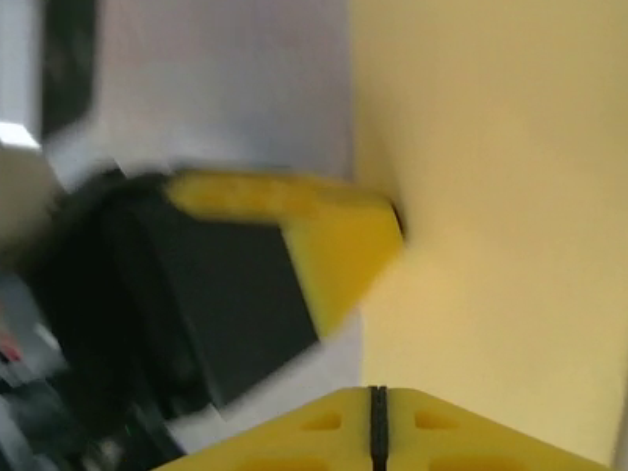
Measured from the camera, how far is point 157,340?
0.562 ft

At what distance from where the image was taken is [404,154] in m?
0.17

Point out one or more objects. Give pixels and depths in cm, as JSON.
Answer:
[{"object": "paper", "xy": [533, 124], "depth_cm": 13.2}]

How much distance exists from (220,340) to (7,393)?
4.9 centimetres

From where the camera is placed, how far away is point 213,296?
160mm

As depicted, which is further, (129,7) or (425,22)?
(129,7)

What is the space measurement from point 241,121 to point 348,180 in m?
0.07

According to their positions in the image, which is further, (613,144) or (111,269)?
(111,269)

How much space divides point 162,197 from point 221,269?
2.6 cm

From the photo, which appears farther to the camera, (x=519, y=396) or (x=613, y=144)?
(x=519, y=396)

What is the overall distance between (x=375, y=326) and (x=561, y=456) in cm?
14.3

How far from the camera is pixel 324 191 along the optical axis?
18.0 centimetres

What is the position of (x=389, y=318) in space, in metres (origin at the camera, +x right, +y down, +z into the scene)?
(0.025, 0.027, 0.202)

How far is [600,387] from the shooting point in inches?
5.42

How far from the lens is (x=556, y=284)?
139mm

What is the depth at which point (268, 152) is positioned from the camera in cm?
23.9

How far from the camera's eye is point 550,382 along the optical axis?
0.15 meters

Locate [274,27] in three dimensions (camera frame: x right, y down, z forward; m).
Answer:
(-0.013, -0.072, 0.210)
